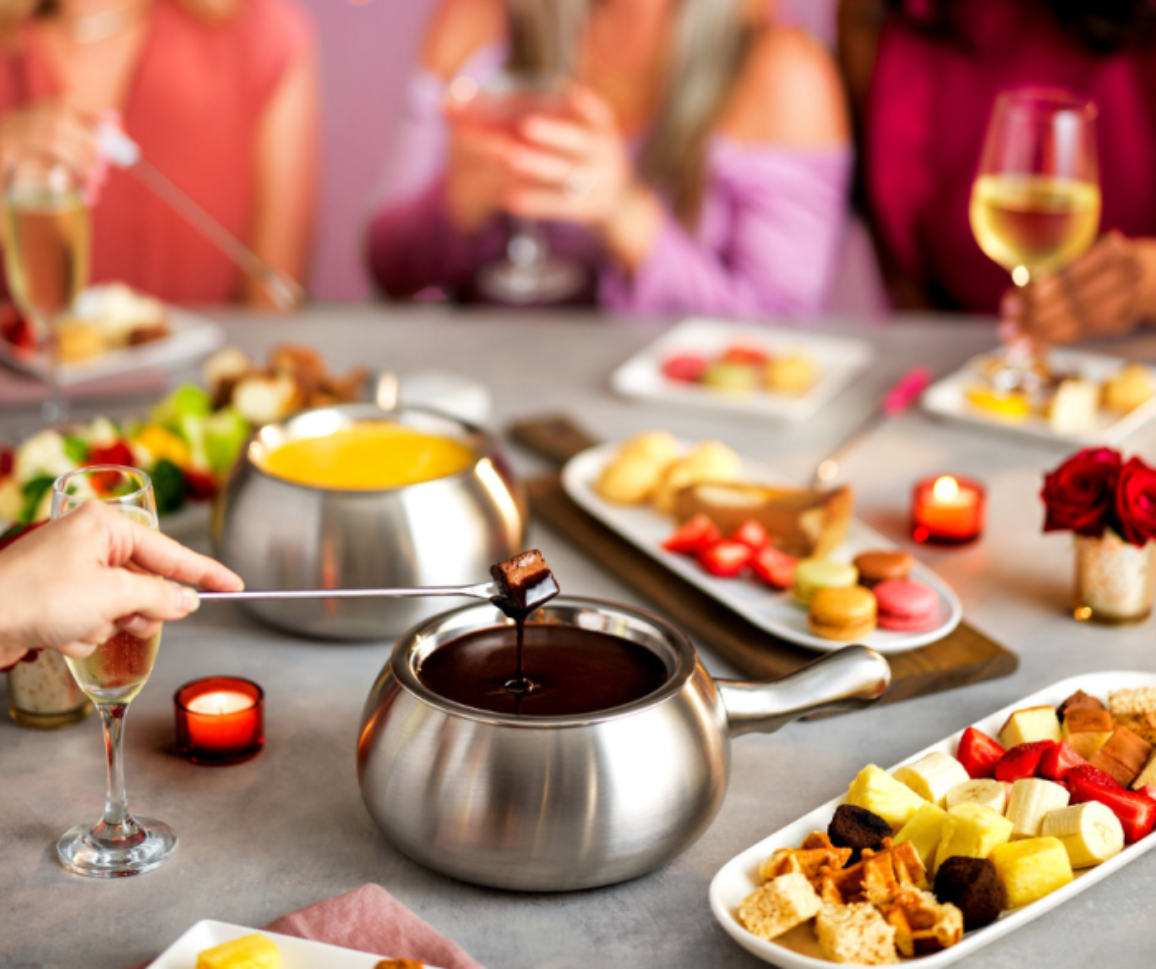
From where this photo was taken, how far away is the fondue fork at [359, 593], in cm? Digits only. 103.3
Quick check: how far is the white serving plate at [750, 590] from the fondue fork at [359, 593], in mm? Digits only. 365
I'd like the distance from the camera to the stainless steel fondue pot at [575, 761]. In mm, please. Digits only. 985
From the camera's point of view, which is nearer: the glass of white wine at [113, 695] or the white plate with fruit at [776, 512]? glass of white wine
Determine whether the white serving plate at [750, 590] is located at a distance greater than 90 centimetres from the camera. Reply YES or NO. YES
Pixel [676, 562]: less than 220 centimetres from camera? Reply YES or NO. YES
